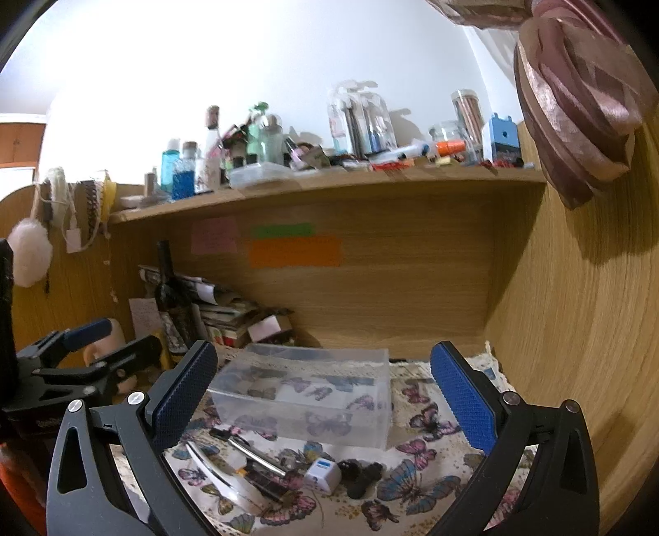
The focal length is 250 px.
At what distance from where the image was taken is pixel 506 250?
1.175 ft

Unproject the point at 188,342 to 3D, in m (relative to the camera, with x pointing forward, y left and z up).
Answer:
(0.439, 0.267, -0.136)

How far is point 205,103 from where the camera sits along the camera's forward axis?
0.533 meters

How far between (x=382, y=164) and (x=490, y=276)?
0.340 metres

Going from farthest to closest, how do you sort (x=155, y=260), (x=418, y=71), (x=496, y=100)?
(x=155, y=260) → (x=418, y=71) → (x=496, y=100)

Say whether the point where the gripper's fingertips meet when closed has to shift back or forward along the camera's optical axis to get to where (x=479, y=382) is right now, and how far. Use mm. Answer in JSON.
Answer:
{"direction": "back", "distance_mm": 57}

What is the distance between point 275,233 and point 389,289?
26.8 cm

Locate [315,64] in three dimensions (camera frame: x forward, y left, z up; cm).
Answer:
(45.3, 1.9, 49.6)

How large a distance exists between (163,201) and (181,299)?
0.190 m

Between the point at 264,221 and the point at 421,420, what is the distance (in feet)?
1.606

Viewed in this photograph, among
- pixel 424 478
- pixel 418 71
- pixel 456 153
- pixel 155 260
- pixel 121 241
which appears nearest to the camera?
pixel 424 478

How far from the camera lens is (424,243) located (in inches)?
18.55

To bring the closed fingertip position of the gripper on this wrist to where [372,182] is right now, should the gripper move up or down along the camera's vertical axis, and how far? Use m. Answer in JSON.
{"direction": "up", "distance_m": 0.140}

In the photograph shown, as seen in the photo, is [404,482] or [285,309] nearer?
[404,482]

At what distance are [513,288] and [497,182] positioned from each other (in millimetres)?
184

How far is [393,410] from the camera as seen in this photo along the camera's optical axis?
1.157 ft

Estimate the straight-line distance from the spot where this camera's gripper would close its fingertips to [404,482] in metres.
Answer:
0.245

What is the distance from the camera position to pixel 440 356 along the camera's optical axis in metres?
0.097

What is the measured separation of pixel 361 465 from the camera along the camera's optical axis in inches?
9.87

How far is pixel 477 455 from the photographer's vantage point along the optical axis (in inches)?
8.55

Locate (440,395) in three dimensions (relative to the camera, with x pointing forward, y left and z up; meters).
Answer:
(0.363, -0.198, -0.206)

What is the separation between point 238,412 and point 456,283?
0.460 meters

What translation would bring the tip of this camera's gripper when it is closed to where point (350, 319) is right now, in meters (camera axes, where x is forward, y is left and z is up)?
(0.410, -0.057, -0.061)

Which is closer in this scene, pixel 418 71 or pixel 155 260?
pixel 418 71

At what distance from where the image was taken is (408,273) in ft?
1.613

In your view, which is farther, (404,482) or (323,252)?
(323,252)

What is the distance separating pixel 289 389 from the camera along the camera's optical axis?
0.428m
